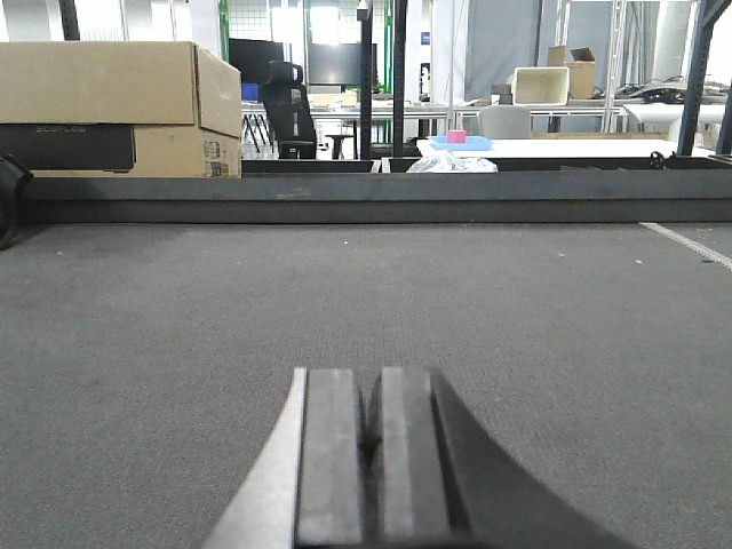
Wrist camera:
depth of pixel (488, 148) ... 209.7 cm
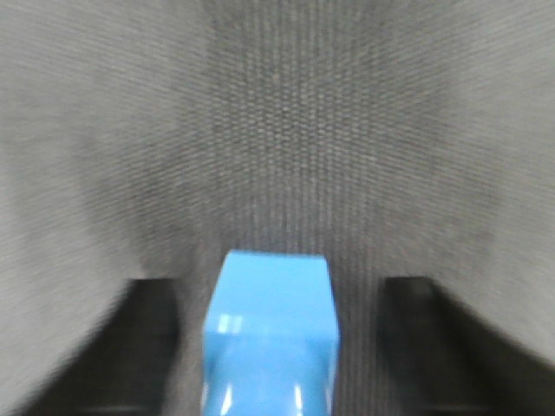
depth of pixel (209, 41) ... 11.2 cm
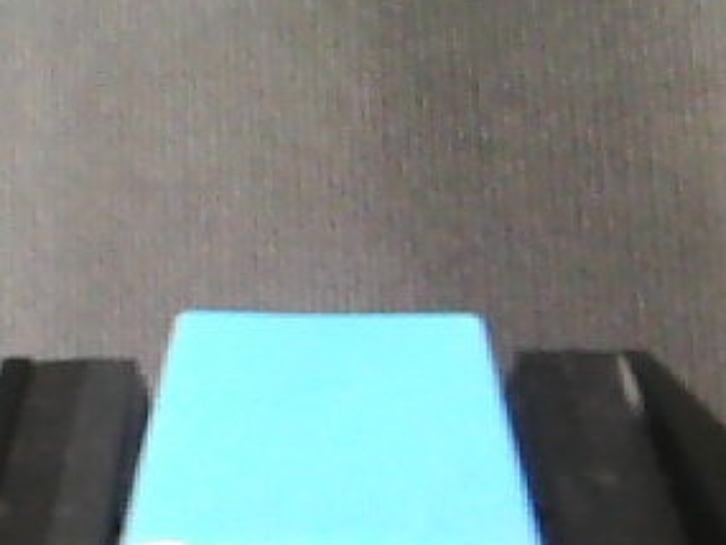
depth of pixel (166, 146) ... 25.8 cm
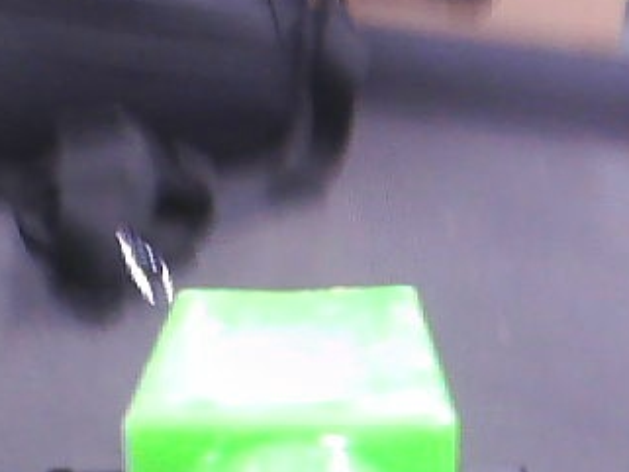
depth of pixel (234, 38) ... 65.0 cm
